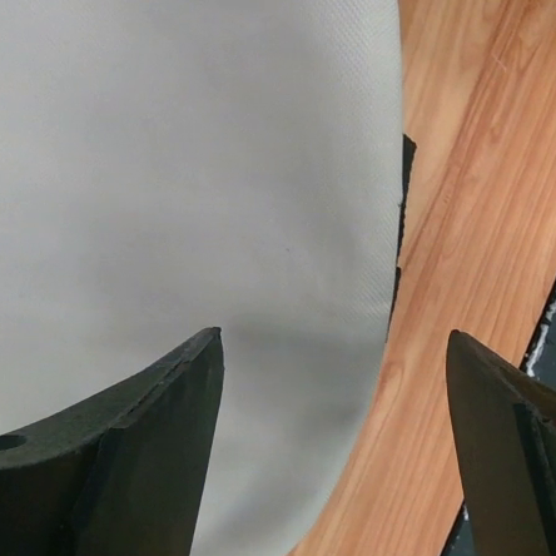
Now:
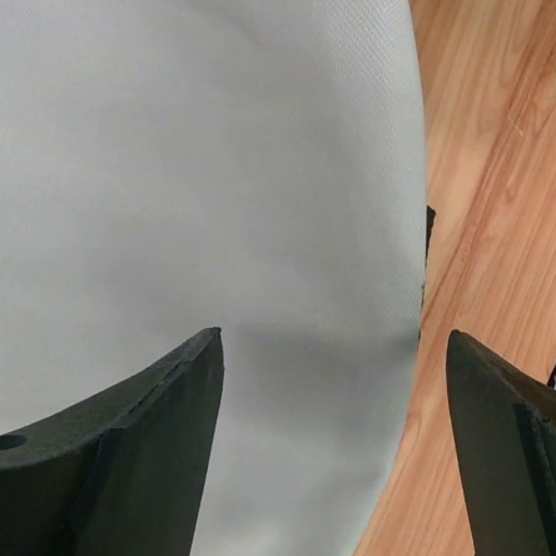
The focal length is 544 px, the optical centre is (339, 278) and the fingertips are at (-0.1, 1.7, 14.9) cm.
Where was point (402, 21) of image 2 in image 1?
out of view
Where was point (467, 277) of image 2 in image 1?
[451, 219]
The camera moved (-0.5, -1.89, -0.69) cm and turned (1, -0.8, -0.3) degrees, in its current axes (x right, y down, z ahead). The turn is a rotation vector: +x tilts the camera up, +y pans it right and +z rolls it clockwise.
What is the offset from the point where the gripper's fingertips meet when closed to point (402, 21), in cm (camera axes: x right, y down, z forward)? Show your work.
Same point in image 1: out of view, so can't triangulate
Depth ~ 14.9 cm
Right of the camera = (x - centre x) * depth / focal length = (402 - 339) * 14.9 / 544 = 1.7 cm
Down from the camera = (y - centre y) * depth / focal length = (21 - 278) * 14.9 / 544 = -7.0 cm
Offset = (right, down, depth) - fingertips = (1.7, -7.0, 14.9) - (-0.1, 1.7, 14.9) = (1.8, -8.7, 0.0) cm
Between the fingers? no
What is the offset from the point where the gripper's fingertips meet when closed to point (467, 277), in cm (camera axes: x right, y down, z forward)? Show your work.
Same point in image 1: (451, 219)
Lens distortion: small
With the camera's turn undone = (451, 219) rotated by (-1, 0.8, 0.3) degrees = (459, 229)
Shift in y = 229 - 277 = -48 px
Pixels from centre = 229 - 278 = -49 px
Depth = (focal length * move down - pixels from centre * move ahead) / shift = (544 * (-1.89) - (-49) * (-0.69)) / (-48) = (-1028.16 - 33.81) / (-48) = -1061.97 / (-48) = 22.1 cm
Right of the camera = (x - centre x) * depth / focal length = (467 - 339) * 22.1 / 544 = 5.2 cm
Down from the camera = (y - centre y) * depth / focal length = (277 - 278) * 22.1 / 544 = 0.0 cm
Offset = (right, down, depth) - fingertips = (5.2, 0.0, 22.1) - (-0.1, 1.7, 14.9) = (5.3, -1.7, 7.2) cm
Between the fingers? no
